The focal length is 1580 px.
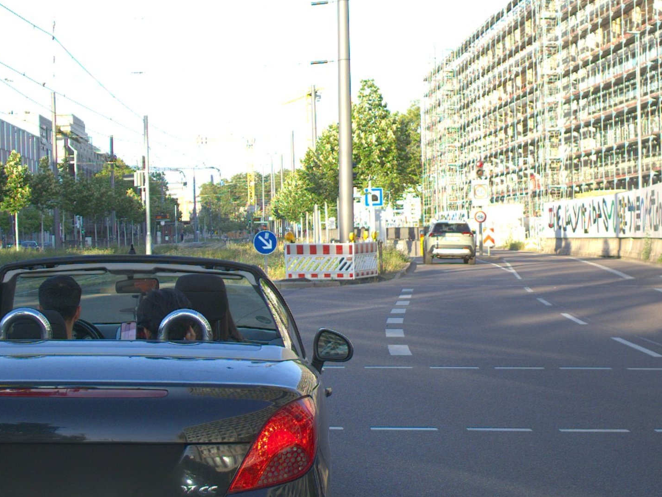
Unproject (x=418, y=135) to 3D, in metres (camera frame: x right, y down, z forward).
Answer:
(2.60, -3.37, 47.39)

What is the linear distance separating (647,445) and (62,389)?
697 centimetres

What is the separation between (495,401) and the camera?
13.8 m

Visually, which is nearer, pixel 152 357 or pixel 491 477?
pixel 152 357

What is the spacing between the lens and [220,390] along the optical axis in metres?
5.05

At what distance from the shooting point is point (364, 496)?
890 cm

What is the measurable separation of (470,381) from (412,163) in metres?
31.4

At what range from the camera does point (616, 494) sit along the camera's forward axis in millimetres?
9011

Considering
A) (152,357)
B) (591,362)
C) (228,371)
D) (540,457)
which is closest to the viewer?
(228,371)

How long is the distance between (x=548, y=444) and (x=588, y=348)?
8.99 meters

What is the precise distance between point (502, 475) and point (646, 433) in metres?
2.56

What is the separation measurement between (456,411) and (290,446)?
8.05 meters

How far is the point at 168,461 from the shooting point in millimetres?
4904

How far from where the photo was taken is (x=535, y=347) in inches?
791

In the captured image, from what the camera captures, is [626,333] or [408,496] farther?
[626,333]

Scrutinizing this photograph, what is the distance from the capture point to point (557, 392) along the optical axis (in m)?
14.6

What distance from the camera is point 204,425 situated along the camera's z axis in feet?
16.3

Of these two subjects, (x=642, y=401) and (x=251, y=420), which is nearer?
(x=251, y=420)

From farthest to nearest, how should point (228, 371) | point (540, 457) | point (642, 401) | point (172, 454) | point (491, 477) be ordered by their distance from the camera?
point (642, 401) > point (540, 457) > point (491, 477) > point (228, 371) > point (172, 454)

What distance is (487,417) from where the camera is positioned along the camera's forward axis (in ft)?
41.6

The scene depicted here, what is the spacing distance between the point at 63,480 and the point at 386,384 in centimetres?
1041

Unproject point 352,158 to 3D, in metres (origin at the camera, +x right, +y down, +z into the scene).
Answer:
(0.64, -2.65, 47.00)

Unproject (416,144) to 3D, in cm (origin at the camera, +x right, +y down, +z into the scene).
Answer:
(258, -308, 4742)
